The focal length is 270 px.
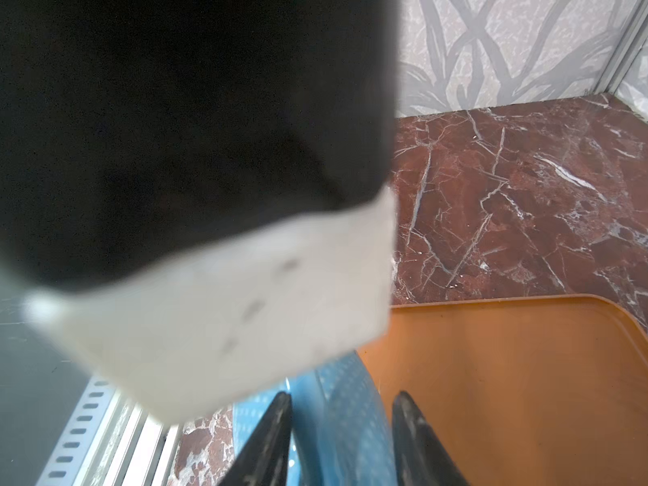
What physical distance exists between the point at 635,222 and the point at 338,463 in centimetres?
47.8

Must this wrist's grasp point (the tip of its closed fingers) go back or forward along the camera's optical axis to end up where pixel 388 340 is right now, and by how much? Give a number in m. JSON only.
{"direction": "forward", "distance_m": 0.203}

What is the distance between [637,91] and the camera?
502 mm

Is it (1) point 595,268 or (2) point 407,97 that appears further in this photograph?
(2) point 407,97

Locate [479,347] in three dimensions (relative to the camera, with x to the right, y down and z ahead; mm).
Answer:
(162, 102, 276)

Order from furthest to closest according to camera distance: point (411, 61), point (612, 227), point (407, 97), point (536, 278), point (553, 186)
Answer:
1. point (407, 97)
2. point (411, 61)
3. point (553, 186)
4. point (612, 227)
5. point (536, 278)

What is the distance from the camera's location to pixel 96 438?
291mm

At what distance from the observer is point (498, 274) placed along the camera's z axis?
326 mm

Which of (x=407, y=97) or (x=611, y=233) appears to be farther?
(x=407, y=97)

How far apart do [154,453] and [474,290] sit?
0.375 meters

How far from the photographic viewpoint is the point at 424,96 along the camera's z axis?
0.607m

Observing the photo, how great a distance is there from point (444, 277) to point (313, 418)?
282 millimetres

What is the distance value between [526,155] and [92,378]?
2.257 feet

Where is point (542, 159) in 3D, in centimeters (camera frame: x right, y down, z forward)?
(36.3, -13.0, 43.4)

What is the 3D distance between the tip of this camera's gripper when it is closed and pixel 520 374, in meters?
0.257

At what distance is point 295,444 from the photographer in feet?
0.319

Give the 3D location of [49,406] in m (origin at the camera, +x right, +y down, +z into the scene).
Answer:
(-0.305, 0.171, 0.320)

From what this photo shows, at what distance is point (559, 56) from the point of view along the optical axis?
1.754 ft

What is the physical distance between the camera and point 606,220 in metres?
0.346

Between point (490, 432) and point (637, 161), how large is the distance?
46.7 centimetres

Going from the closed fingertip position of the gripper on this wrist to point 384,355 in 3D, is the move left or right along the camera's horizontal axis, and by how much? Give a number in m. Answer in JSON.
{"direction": "right", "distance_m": 0.061}

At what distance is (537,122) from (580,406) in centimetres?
47.3

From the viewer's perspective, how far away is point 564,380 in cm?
24.5

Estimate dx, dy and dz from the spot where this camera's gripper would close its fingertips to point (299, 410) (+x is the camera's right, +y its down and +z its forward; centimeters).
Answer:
(-1.3, 0.7, 0.7)

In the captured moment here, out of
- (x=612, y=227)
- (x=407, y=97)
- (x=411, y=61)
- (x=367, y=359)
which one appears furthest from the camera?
(x=407, y=97)

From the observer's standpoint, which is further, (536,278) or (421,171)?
(421,171)

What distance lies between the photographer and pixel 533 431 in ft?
0.746
